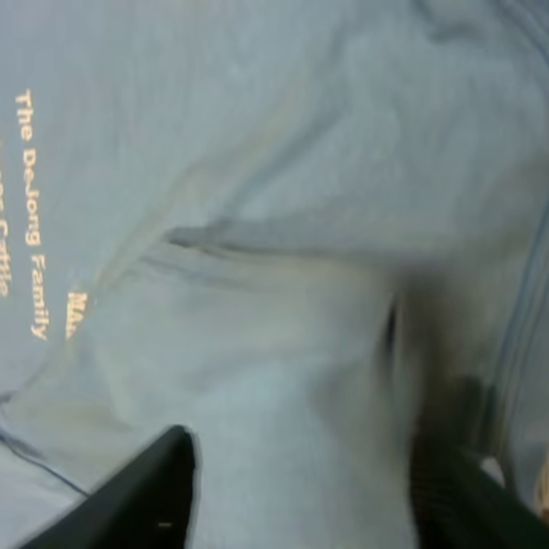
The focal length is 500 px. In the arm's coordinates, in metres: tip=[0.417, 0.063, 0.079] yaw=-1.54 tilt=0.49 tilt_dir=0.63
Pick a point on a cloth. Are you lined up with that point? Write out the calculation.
Cloth: at (221, 189)
Where the gripper would land: (371, 364)
Gap right in the picture: about -0.060 m
Gap up in the picture: about 0.065 m
Picture right, in the arm's axes = (cos(yaw), sin(yaw)) = (cos(-1.54), sin(-1.54)) = (0.031, -1.000)
Picture up, in the arm's axes = (-sin(yaw), cos(yaw)) = (1.000, 0.031)
Move = gap right * picture right + gap up * picture up = -0.060 * (0.031, -1.000) + 0.065 * (1.000, 0.031) = (0.063, 0.062) m
Target = tip + move = (0.417, 0.063) + (0.063, 0.062) = (0.480, 0.125) m
Distance to move = sqrt(0.063^2 + 0.062^2) = 0.088 m
Lined up (within 0.02 m)? 0.088 >= 0.02, so no
